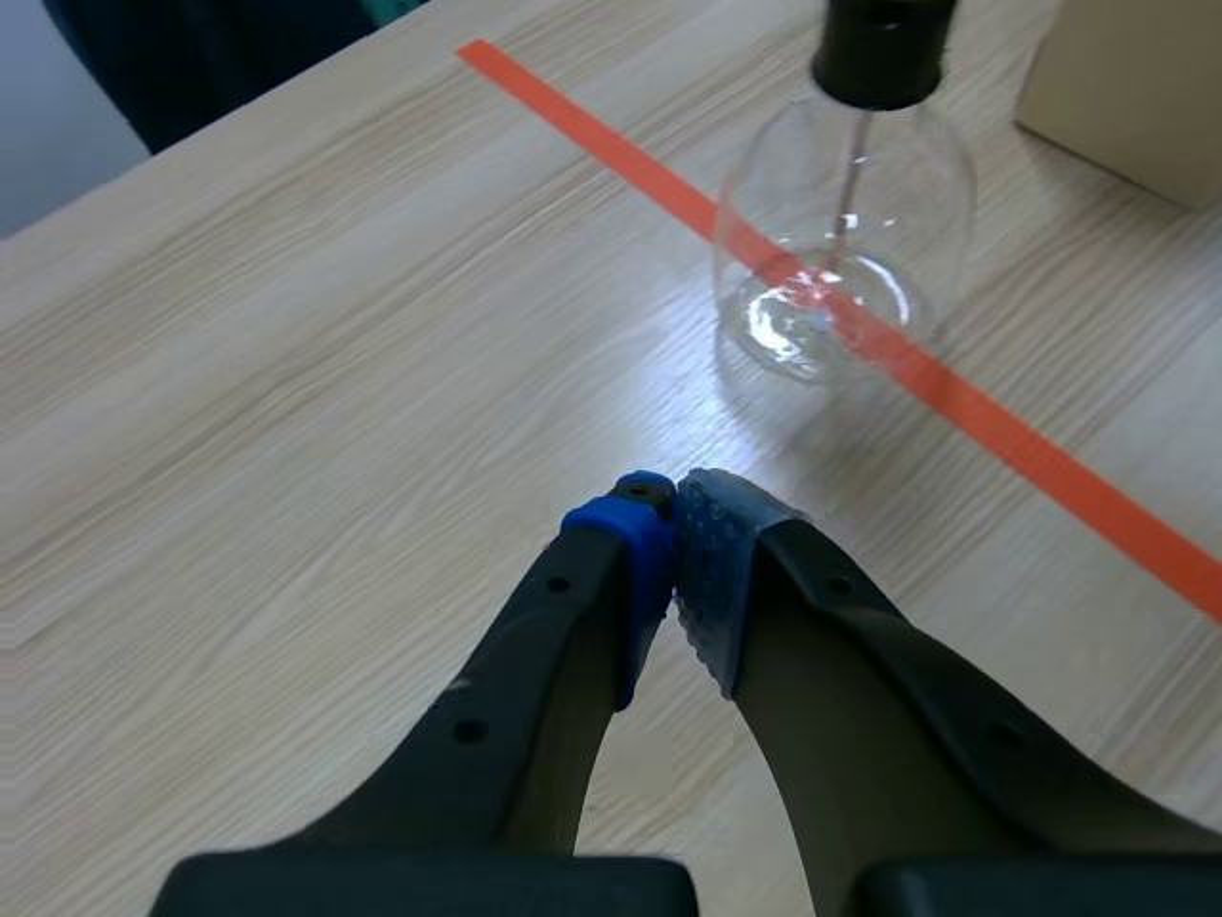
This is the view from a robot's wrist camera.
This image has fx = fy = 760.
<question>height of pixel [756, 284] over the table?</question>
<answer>4.9 centimeters</answer>
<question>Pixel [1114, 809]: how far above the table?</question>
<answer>19.9 centimeters</answer>
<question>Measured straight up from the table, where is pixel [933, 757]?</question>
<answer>19.3 centimeters</answer>
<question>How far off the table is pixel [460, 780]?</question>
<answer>20.3 centimeters</answer>
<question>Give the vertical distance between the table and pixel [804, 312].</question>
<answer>4.4 centimeters</answer>
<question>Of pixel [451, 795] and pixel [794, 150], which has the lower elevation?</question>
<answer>pixel [794, 150]</answer>
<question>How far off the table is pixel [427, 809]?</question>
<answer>20.5 centimeters</answer>
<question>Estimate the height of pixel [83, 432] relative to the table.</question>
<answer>0.0 centimeters</answer>
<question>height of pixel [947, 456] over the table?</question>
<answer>0.0 centimeters</answer>
